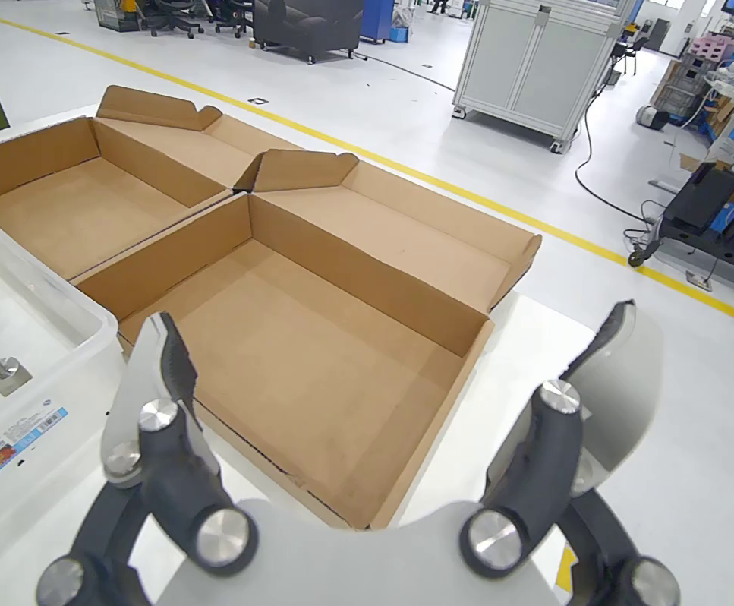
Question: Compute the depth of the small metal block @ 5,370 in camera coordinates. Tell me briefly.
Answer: About 27.9cm from the camera.

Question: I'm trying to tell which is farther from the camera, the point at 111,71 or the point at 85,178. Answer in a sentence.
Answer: It's the point at 111,71.

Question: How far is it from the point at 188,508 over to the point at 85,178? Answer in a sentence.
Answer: It's about 64.6cm.

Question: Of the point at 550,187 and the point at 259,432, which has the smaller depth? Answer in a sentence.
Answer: The point at 259,432 is closer to the camera.

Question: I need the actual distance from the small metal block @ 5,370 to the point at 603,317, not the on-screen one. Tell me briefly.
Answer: roughly 156.0cm

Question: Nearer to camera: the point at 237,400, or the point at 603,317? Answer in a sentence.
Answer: The closer one is the point at 237,400.

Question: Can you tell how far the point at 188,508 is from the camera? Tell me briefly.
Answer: Looks like 6.8cm.

